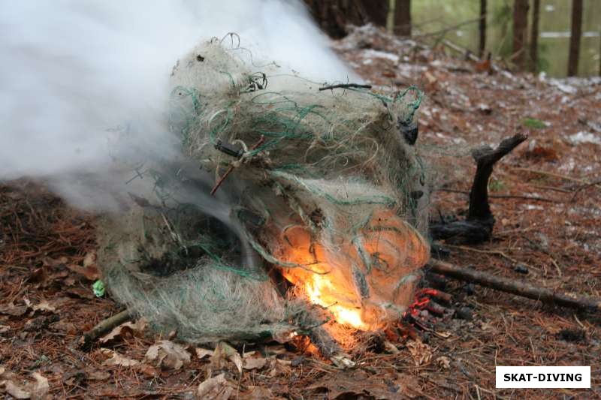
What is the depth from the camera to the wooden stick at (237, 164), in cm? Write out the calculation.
Edges: (264, 135), (209, 193)
Real span across the line of sight ≈ 34.5 cm
Apparent span = √((264 - 209)² + (193 - 135)²) = 80 px
Focal length ≈ 550 px
Depth = focal length × real span / apparent span = 550 × 34.5 / 80 = 237.2 cm
